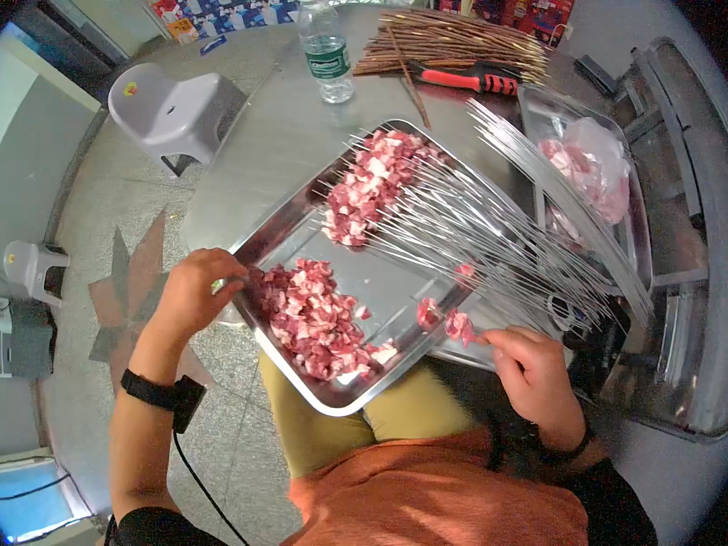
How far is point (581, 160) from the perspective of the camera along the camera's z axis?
0.281m

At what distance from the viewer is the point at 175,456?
0.220 m

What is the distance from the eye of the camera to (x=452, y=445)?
0.314 metres

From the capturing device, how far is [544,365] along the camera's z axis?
0.181 m

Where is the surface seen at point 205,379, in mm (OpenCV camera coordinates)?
(-563, 382, 833)

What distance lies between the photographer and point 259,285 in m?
0.360

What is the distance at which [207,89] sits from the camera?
0.757 m

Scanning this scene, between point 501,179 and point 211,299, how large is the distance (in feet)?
1.423

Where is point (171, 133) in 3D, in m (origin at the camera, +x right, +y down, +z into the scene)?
(-0.779, -0.585, 0.838)

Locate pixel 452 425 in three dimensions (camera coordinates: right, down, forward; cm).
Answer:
(13.5, 22.5, 35.7)

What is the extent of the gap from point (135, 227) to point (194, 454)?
3.626ft

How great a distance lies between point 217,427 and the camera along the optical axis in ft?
2.719

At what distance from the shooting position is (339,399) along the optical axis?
13.00 inches

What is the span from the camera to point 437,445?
0.322 meters
